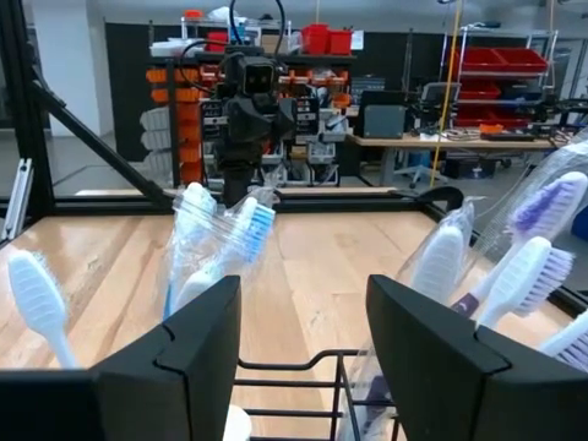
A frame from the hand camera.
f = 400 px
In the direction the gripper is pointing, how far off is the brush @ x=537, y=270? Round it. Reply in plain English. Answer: The fingertips would draw level with the brush @ x=537, y=270 after a forward move of 3 cm.
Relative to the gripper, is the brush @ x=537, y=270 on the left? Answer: no
